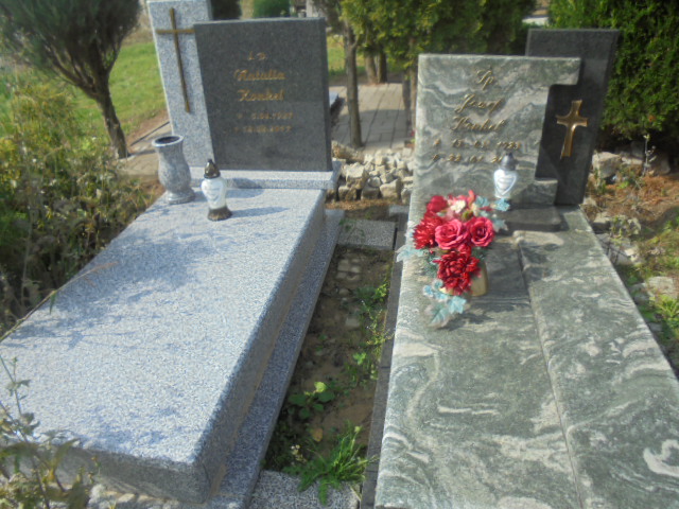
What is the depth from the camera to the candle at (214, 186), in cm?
234.5
